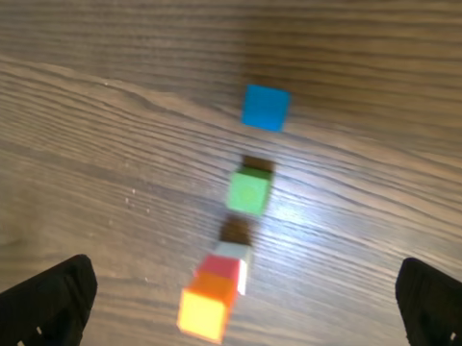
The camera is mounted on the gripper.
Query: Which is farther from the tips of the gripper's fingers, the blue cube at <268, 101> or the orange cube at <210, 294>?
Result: blue cube
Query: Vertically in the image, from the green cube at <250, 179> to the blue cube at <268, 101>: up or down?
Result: up
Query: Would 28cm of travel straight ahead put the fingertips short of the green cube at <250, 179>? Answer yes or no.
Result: No.
